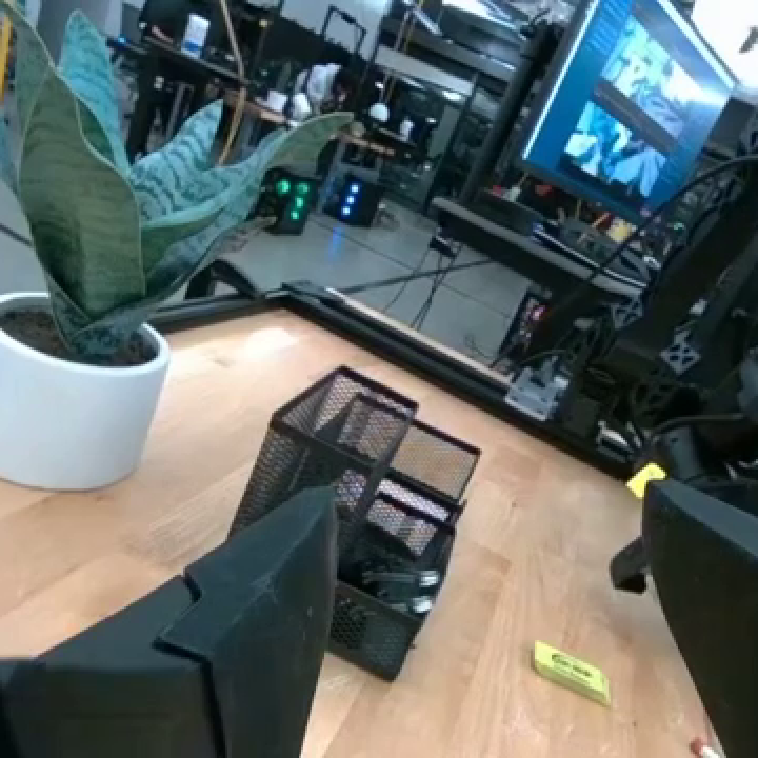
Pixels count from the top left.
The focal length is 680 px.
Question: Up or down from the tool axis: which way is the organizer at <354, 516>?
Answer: You'd move down.

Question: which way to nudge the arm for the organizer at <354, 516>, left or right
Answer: Left for the organizer at <354, 516>.

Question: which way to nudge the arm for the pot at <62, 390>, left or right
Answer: Left for the pot at <62, 390>.

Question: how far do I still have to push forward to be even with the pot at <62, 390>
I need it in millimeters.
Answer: Estimated 221 millimeters.

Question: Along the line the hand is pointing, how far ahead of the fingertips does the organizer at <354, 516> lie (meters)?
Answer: That'd be 0.184 meters.

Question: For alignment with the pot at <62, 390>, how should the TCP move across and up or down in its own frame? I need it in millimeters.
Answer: You'd move 191 millimeters to the left and 62 millimeters down.

